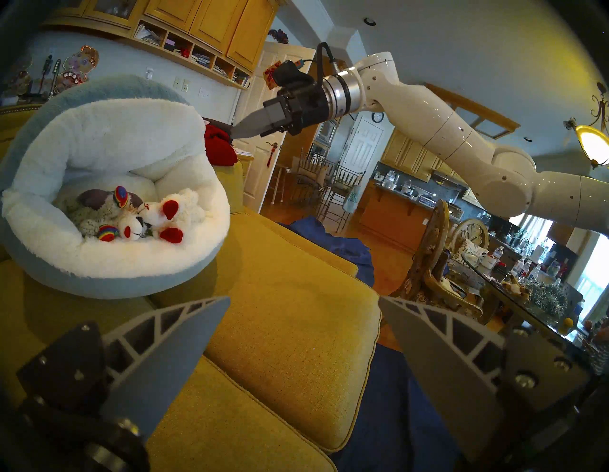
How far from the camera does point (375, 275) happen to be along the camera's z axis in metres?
2.730

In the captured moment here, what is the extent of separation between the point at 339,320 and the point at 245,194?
2514 millimetres

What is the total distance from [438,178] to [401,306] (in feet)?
18.447

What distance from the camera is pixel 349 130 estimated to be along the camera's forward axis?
491.4cm

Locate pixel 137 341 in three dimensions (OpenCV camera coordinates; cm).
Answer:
(-5.5, 3.5, 6.8)

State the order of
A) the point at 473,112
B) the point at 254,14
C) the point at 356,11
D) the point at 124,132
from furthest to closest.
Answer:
the point at 473,112 > the point at 356,11 > the point at 254,14 > the point at 124,132

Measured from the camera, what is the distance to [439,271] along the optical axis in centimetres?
136.6

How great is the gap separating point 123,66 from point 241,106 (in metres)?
1.434

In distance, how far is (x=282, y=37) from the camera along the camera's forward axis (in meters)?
2.600

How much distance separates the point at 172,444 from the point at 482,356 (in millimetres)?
334

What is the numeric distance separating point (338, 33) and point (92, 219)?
3.687m

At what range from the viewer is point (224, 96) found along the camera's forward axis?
8.015ft

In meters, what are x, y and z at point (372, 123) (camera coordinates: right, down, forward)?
(1.526, -2.481, 4.935)

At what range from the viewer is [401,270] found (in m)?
3.225

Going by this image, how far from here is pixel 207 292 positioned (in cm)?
47.5

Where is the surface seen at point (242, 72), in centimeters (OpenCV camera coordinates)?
(-63.5, -168.5, 219.8)

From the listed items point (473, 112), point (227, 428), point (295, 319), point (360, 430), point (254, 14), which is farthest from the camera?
point (473, 112)

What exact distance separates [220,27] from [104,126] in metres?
2.167

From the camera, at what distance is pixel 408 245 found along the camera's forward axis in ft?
13.386

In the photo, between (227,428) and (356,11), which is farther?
(356,11)

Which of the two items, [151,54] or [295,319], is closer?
[295,319]

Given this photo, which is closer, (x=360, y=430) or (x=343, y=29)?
(x=360, y=430)

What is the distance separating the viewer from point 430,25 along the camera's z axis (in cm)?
190.4
